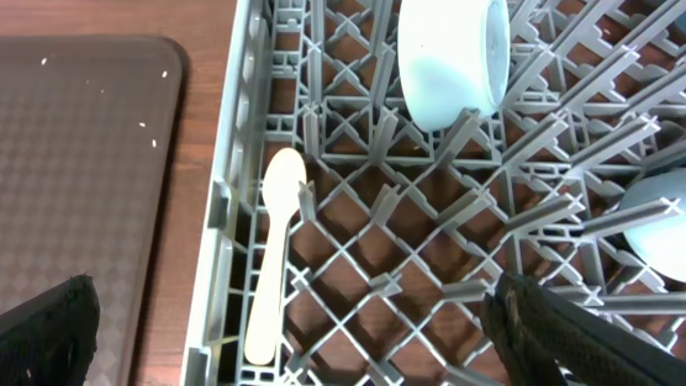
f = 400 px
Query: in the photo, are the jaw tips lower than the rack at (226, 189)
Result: Yes
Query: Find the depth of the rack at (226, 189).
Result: Approx. 25.7 centimetres
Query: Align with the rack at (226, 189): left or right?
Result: Left
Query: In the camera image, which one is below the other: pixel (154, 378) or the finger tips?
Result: Pixel (154, 378)
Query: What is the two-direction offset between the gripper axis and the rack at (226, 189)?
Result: Left 4.0 centimetres / down 5.1 centimetres
